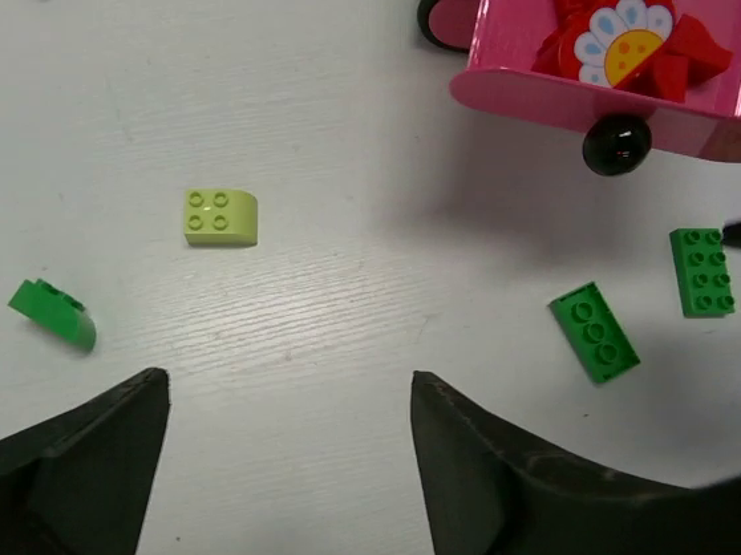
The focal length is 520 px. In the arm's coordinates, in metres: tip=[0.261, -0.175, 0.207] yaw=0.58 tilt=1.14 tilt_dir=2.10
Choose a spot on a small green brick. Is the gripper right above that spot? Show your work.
Small green brick: at (598, 339)
Where the gripper would land: (267, 424)
Error right in the picture ≈ 0.224 m
Error up in the picture ≈ 0.058 m
Picture right, in the arm's axes = (cos(yaw), sin(yaw)) = (cos(0.58), sin(0.58)) = (0.836, 0.548)
Picture up, in the arm's axes = (-sin(yaw), cos(yaw)) = (-0.548, 0.836)
Move = error right × picture right + error up × picture up = 0.224 × (0.836, 0.548) + 0.058 × (-0.548, 0.836) = (0.155, 0.171) m
New position = tip + move = (0.261, -0.175) + (0.155, 0.171) = (0.416, -0.004) m
Distance to move = √(0.155² + 0.171²) = 0.231 m
Lined up (within 0.02 m)? 0.231 ≥ 0.02, so no
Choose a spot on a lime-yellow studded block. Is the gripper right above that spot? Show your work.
Lime-yellow studded block: at (219, 218)
Where the gripper would land: (267, 424)
Error right in the picture ≈ -0.034 m
Error up in the picture ≈ 0.130 m
Picture right, in the arm's axes = (cos(yaw), sin(yaw)) = (cos(0.58), sin(0.58)) = (0.836, 0.548)
Picture up, in the arm's axes = (-sin(yaw), cos(yaw)) = (-0.548, 0.836)
Move = error right × picture right + error up × picture up = -0.034 × (0.836, 0.548) + 0.130 × (-0.548, 0.836) = (-0.100, 0.090) m
New position = tip + move = (0.261, -0.175) + (-0.100, 0.090) = (0.161, -0.085) m
Distance to move = √((-0.100)² + 0.090²) = 0.135 m
Lined up (within 0.02 m)? 0.135 ≥ 0.02, so no
